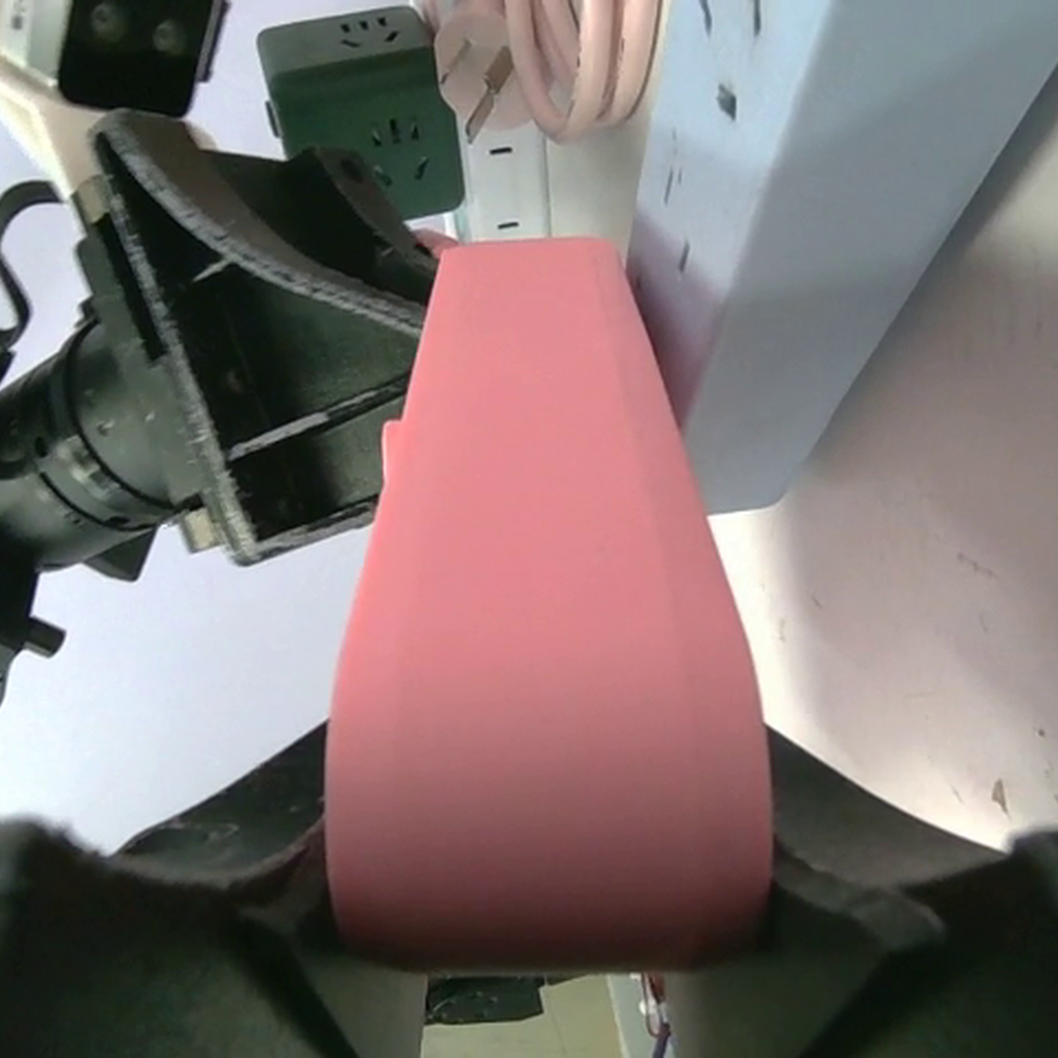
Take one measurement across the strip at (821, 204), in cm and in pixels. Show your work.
Physical size ≈ 4.2 cm
Endpoints: (657, 99), (925, 270)
Size in the image = √((925 − 657)² + (270 − 99)²) = 318 px
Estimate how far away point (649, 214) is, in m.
0.143
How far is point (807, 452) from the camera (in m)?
0.162
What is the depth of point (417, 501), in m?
0.097
